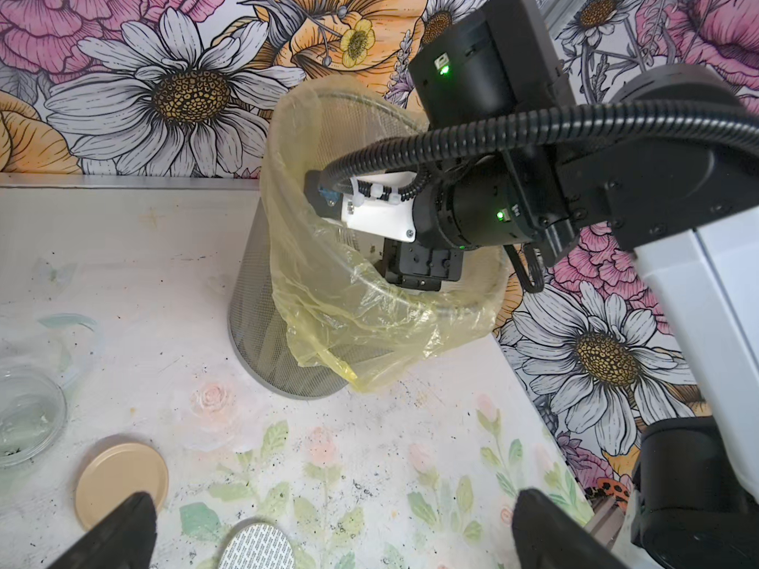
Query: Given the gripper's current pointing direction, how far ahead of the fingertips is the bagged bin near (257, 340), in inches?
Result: 12.3 inches.
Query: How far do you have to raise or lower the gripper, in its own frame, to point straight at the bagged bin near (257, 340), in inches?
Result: 5.7 inches down.
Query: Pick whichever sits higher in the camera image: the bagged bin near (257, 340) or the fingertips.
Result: The bagged bin near (257, 340).
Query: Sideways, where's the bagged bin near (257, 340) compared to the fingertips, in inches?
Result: 3.8 inches left.
